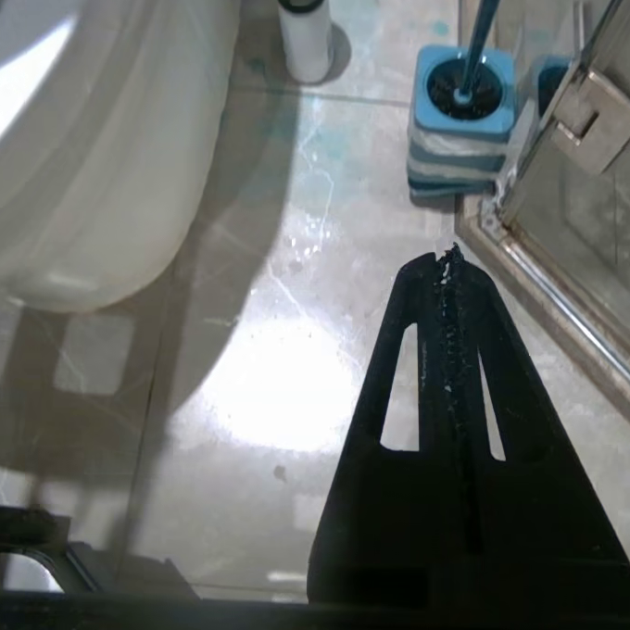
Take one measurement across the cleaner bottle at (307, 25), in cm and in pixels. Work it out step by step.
Real size ≈ 5.9 cm
Edges: (281, 28), (330, 24)
Size in pixels = √((330 - 281)² + (28 - 24)²) = 49 px
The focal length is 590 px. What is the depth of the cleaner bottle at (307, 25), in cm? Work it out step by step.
Depth = focal length · real size / size in pixels = 590 · 5.9 / 49 = 71.0 cm
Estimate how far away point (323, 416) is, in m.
0.674
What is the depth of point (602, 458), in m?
0.677
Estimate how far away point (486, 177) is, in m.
0.676
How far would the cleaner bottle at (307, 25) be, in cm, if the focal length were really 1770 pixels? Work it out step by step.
Depth = focal length · real size / size in pixels = 1770 · 5.9 / 49 = 213.1 cm
